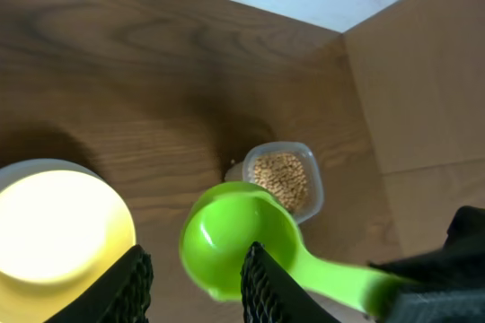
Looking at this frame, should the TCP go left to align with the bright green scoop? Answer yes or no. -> no
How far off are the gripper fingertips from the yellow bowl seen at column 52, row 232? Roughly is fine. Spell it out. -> twenty-one centimetres
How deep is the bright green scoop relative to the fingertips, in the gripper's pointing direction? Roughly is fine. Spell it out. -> three centimetres
